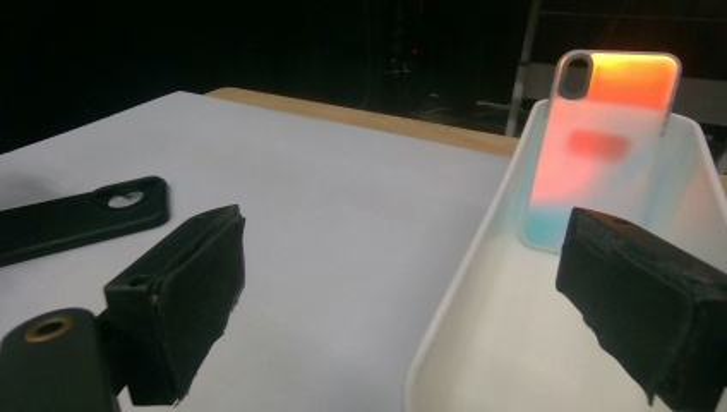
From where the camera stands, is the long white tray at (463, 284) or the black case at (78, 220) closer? long white tray
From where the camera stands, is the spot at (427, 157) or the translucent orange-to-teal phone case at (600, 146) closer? translucent orange-to-teal phone case at (600, 146)
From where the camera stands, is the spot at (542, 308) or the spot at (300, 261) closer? spot at (542, 308)
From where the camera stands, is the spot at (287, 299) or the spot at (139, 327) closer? spot at (139, 327)
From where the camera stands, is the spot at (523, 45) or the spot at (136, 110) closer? spot at (136, 110)
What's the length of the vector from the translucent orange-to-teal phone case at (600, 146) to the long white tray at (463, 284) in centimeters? 19.0
